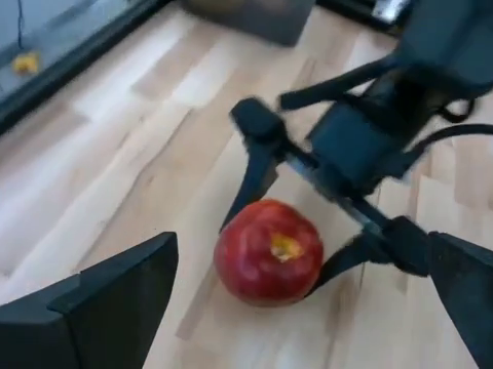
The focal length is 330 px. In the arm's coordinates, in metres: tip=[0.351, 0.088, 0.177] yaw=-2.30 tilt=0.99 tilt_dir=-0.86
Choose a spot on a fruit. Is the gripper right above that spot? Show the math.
Fruit: at (269, 246)
Spot straight below the gripper: (240, 350)
Gap right in the picture: about 0.006 m
Gap up in the picture: about 0.050 m
Picture right, in the arm's axes = (cos(yaw), sin(yaw)) = (cos(-2.30), sin(-2.30)) = (-0.666, -0.746)
Picture up, in the arm's axes = (-sin(yaw), cos(yaw)) = (0.746, -0.666)
Move = gap right * picture right + gap up * picture up = 0.006 * (-0.666, -0.746) + 0.050 * (0.746, -0.666) = (0.033, -0.038) m
Goal = tip + move = (0.351, 0.088) + (0.033, -0.038) = (0.384, 0.050) m
Distance to move = sqrt(0.033^2 + (-0.038)^2) = 0.050 m
Lined up (within 0.02 m)? 0.050 >= 0.02, so no
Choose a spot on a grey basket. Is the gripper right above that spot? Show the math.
Grey basket: at (272, 19)
Spot straight below the gripper: (240, 350)
Gap right in the picture: about 0.013 m
Gap up in the picture: about 0.406 m
Picture right, in the arm's axes = (cos(yaw), sin(yaw)) = (cos(-2.30), sin(-2.30)) = (-0.666, -0.746)
Picture up, in the arm's axes = (-sin(yaw), cos(yaw)) = (0.746, -0.666)
Move = gap right * picture right + gap up * picture up = 0.013 * (-0.666, -0.746) + 0.406 * (0.746, -0.666) = (0.294, -0.280) m
Goal = tip + move = (0.351, 0.088) + (0.294, -0.280) = (0.645, -0.192) m
Distance to move = sqrt(0.294^2 + (-0.280)^2) = 0.406 m
Lined up (within 0.02 m)? 0.406 >= 0.02, so no
